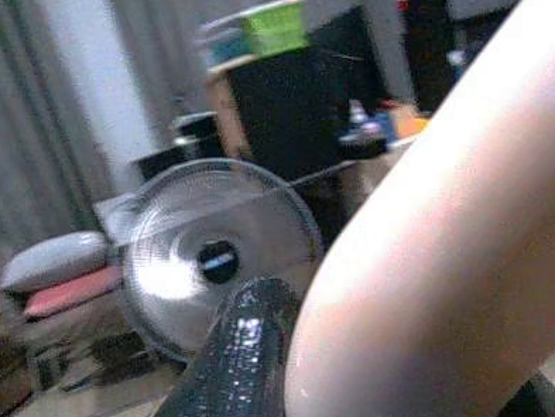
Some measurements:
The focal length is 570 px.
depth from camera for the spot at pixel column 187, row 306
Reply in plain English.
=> Roughly 1116 mm from the viewpoint.
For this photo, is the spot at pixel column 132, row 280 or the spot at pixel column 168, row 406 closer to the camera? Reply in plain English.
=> the spot at pixel column 168, row 406
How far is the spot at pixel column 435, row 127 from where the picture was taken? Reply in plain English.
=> Maybe 61 mm.
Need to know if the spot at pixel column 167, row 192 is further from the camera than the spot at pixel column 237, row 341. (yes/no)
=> yes
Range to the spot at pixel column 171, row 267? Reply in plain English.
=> It's about 1127 mm away.
